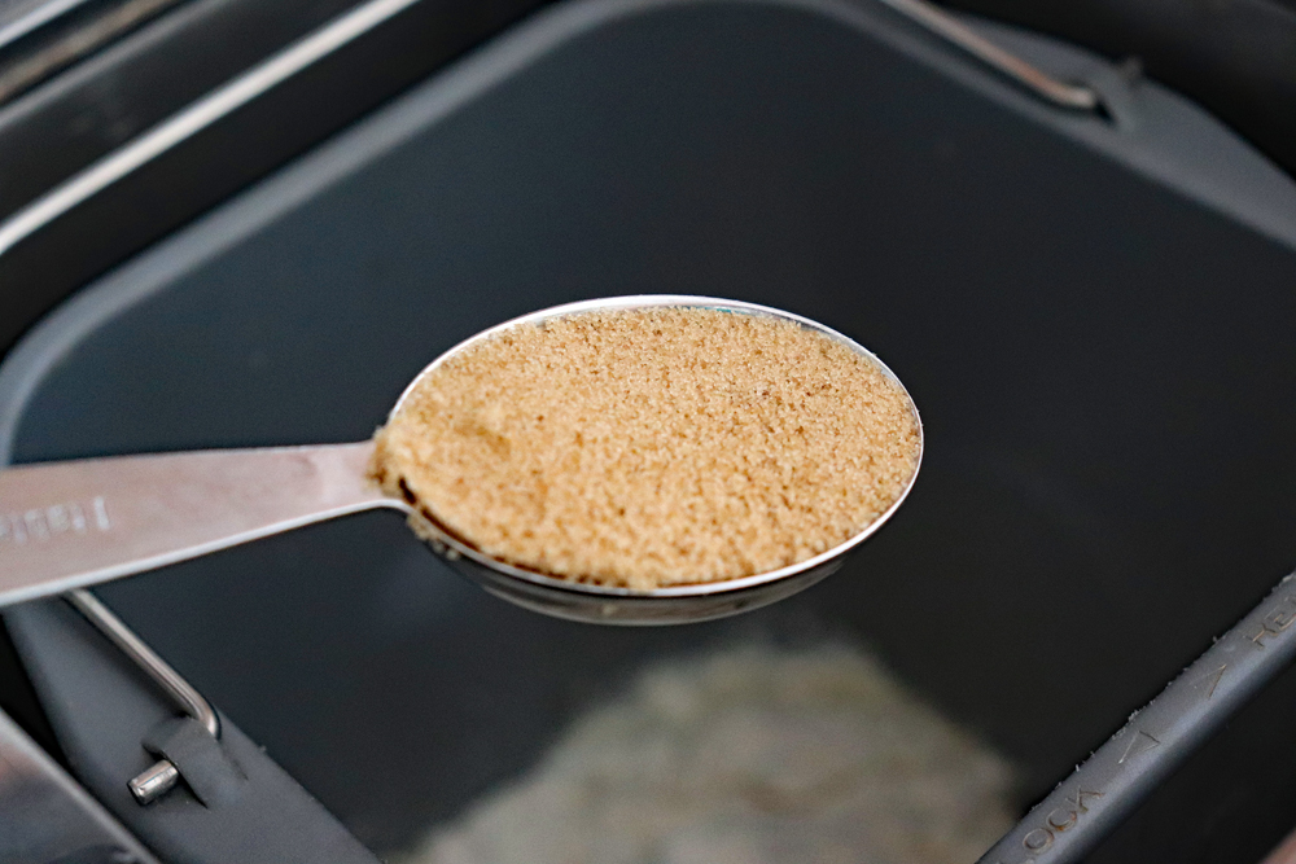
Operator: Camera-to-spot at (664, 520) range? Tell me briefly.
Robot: 15.1 centimetres.
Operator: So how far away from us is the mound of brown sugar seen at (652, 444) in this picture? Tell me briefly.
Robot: Around 15.6 centimetres.
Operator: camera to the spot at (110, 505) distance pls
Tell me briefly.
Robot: It's about 14.6 centimetres away.
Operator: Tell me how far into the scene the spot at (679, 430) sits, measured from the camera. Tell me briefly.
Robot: It's about 15.8 centimetres away.
